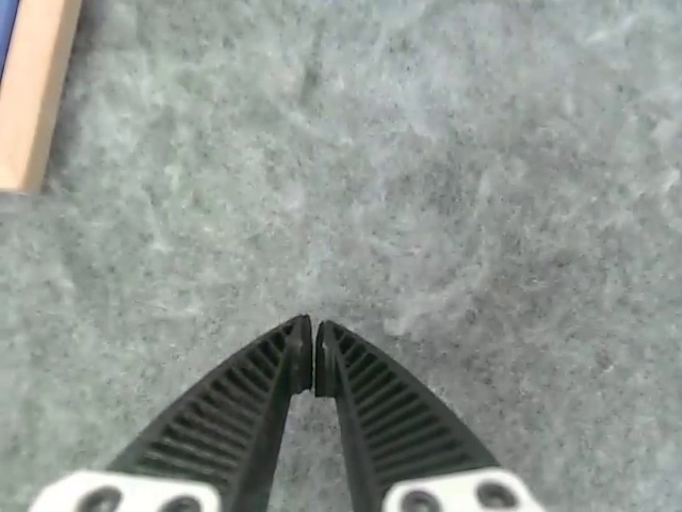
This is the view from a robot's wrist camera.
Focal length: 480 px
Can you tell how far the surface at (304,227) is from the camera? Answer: About 133 mm
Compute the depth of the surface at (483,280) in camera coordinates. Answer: About 142 mm
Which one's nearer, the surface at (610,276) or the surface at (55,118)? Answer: The surface at (55,118)
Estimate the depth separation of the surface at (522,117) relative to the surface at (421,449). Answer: About 61 mm
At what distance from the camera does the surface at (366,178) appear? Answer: About 137 mm
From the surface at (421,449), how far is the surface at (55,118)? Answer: About 114 mm
